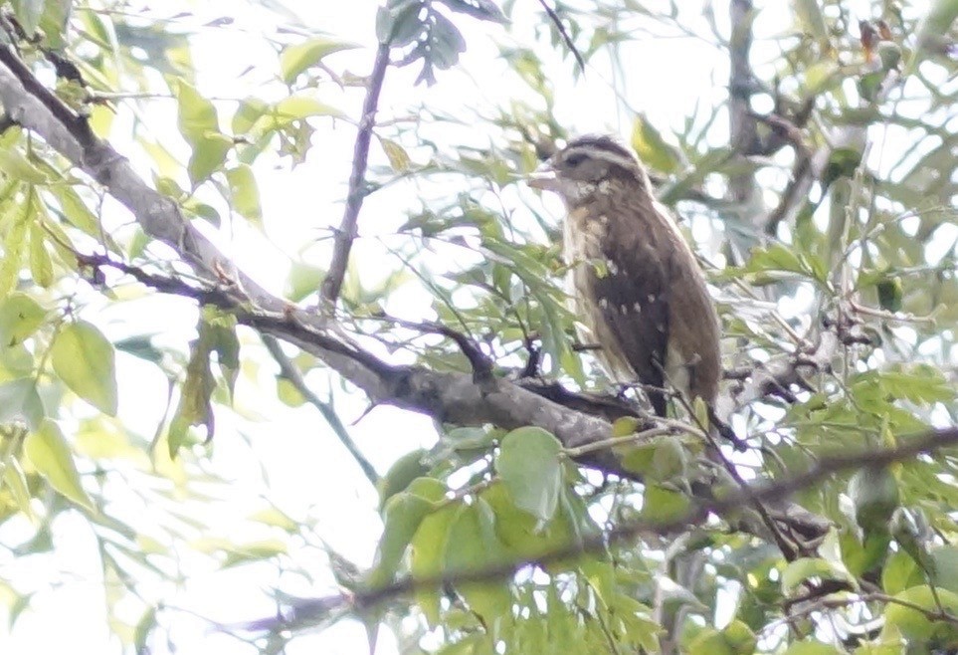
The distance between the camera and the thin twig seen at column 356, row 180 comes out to 1020 mm.
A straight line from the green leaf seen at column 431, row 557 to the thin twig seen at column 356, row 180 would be 193 mm long.
